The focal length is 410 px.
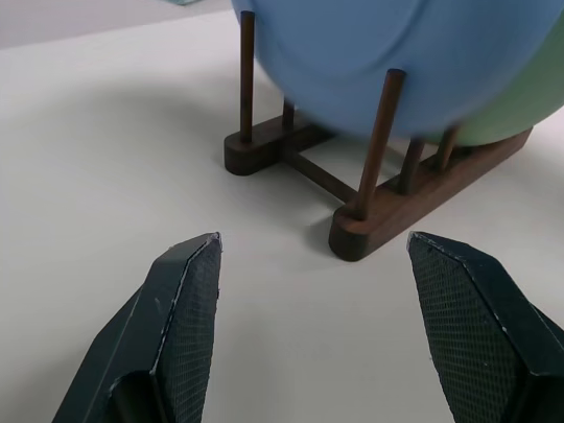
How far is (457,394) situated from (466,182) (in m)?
0.218

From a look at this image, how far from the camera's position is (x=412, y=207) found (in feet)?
0.756

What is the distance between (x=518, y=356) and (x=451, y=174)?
21.0 cm

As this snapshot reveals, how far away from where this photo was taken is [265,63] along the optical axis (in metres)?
0.232

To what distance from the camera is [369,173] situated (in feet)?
0.636

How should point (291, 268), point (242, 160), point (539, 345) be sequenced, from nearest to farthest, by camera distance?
1. point (539, 345)
2. point (291, 268)
3. point (242, 160)

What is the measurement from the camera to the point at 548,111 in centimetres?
22.1

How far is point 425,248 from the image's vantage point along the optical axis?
0.096 metres

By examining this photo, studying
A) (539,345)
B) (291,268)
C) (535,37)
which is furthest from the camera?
(291,268)

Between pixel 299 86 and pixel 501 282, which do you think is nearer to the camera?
pixel 501 282

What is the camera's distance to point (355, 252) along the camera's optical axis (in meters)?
0.210

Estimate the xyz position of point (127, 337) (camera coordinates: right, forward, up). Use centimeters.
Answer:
(-2.4, 6.3, -1.9)

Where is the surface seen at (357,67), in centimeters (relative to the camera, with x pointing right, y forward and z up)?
(3.3, 18.3, 6.4)

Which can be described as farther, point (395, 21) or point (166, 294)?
point (395, 21)

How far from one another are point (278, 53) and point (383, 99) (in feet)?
0.245

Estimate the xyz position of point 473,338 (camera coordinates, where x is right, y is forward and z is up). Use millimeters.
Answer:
(33, 72, -22)

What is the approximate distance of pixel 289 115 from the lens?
0.918 feet

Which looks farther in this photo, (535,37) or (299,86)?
(299,86)

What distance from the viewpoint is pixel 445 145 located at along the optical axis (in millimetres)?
242

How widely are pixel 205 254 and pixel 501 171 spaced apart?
10.65 inches

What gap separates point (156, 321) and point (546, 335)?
0.060 meters

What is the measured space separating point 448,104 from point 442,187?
0.299 feet

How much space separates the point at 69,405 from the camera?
0.185 ft
